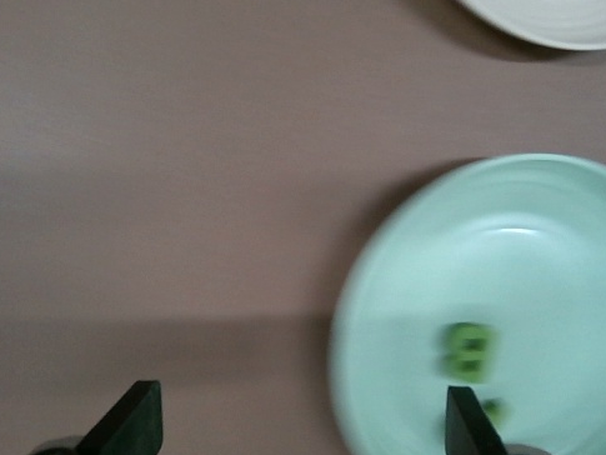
How far does the camera sit from the point at <372, 309>?
A. 455 millimeters B. 134 millimeters C. 247 millimeters
C.
Please report the distance between the lens and the point at <299, 124>.
A. 356 millimeters B. 160 millimeters C. 530 millimeters D. 239 millimeters
D.
Say how far the point at <327, 328> is from the point at <352, 176>.
A. 79 millimeters B. 46 millimeters
A.
How far does the point at <73, 365> lie from the point of view of this shot?
A. 507 millimeters B. 113 millimeters C. 239 millimeters
C.
Checking: how far is the point at <327, 328> from my camera right now?
A. 168 millimeters B. 377 millimeters C. 564 millimeters D. 252 millimeters
D.
The point at <73, 365> to the point at <69, 128>, how far?
A. 61 millimeters B. 208 millimeters C. 112 millimeters D. 33 millimeters
C.
Say the depth of the point at <69, 128>.
A. 116 millimeters B. 228 millimeters
B.
depth of the point at <303, 435>
A. 536 millimeters B. 256 millimeters
B.
